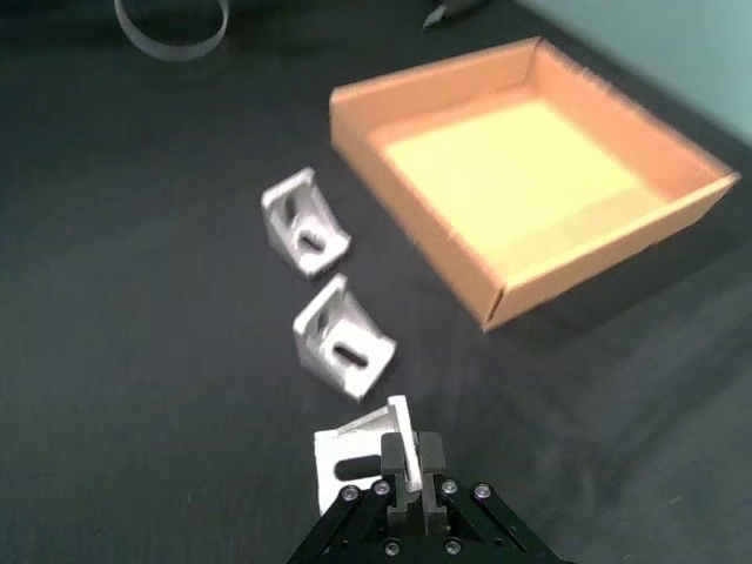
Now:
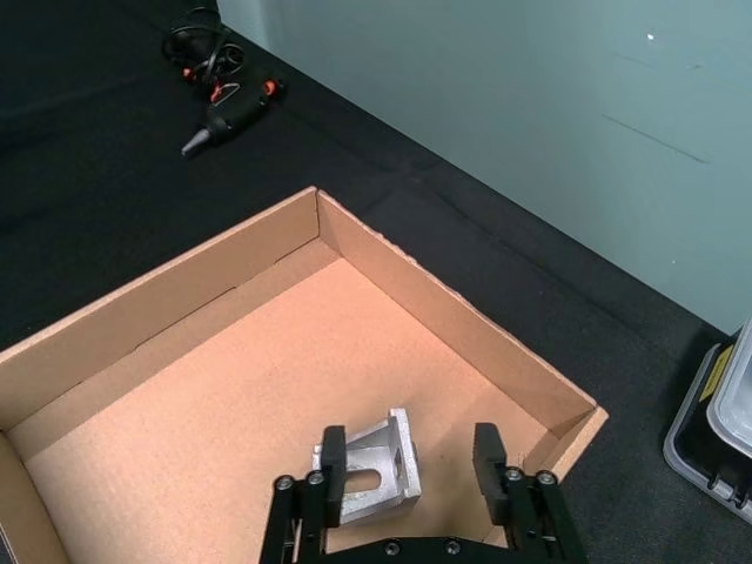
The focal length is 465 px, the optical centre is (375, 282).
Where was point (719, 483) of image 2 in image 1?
out of view
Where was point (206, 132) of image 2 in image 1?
[441, 9]
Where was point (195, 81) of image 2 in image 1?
out of view
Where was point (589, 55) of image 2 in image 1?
out of view
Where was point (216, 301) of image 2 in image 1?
[455, 109]
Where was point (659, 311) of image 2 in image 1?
out of view
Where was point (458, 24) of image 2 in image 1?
out of view
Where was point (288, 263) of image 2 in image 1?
[501, 99]
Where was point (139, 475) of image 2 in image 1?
[417, 178]
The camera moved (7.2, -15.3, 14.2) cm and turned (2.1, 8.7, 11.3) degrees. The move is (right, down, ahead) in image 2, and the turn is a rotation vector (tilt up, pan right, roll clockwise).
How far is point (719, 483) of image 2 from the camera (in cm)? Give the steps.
In image 1: out of view, so can't triangulate
Depth by eye ≈ 20.8 cm
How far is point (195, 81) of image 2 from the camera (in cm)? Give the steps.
In image 1: out of view, so can't triangulate
Depth by eye ≈ 39.1 cm
